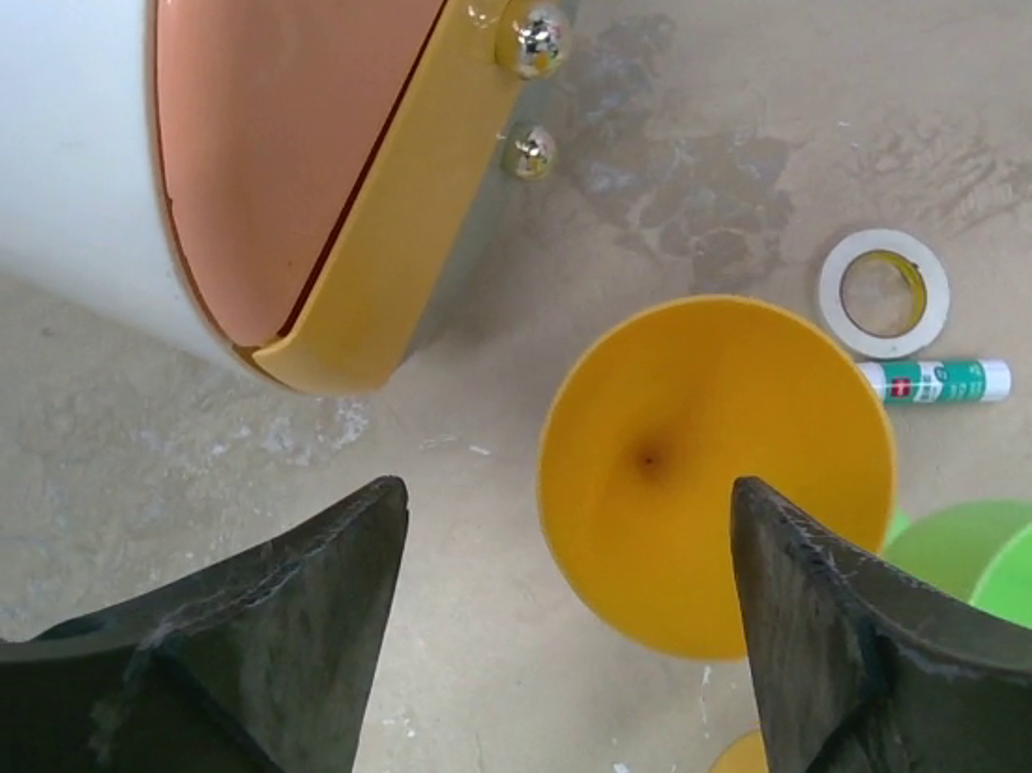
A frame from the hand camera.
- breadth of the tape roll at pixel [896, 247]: 6.2 centimeters
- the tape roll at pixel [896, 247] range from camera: 34.0 centimeters
